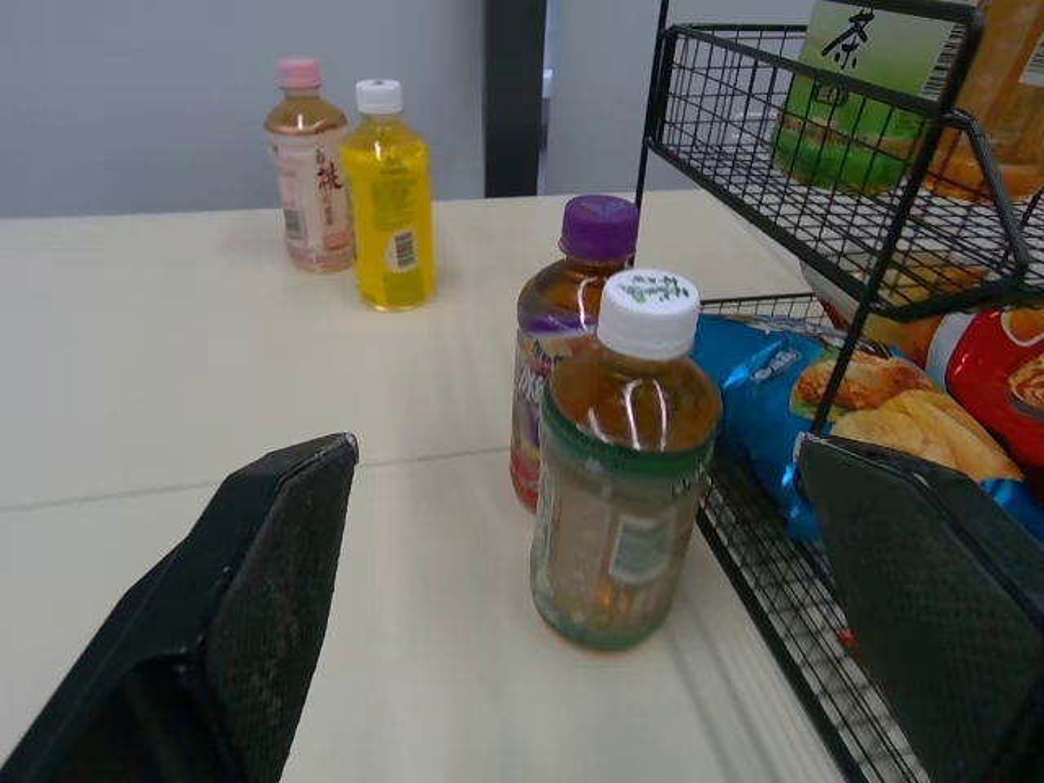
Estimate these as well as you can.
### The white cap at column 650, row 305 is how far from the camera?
7.4 in

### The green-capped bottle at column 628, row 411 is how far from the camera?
7.9 in

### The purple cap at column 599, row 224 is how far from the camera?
9.5 in

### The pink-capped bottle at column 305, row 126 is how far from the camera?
18.1 in

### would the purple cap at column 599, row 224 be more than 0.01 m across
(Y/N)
Y

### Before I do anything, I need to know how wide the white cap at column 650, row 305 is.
1.1 in

